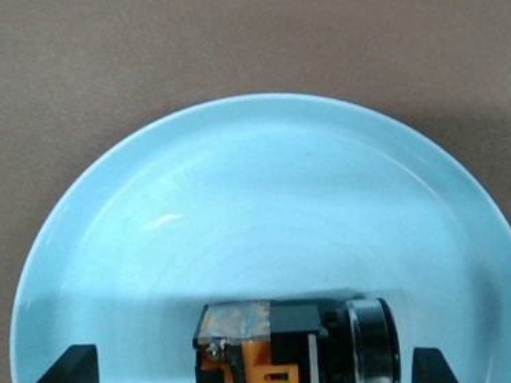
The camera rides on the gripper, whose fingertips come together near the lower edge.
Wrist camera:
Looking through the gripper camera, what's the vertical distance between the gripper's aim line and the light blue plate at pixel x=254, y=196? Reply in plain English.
Go 5.2 centimeters up.

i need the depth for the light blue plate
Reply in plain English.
That's 19.2 centimeters.

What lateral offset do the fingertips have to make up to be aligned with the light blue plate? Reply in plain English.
Roughly 0.2 centimeters to the left.

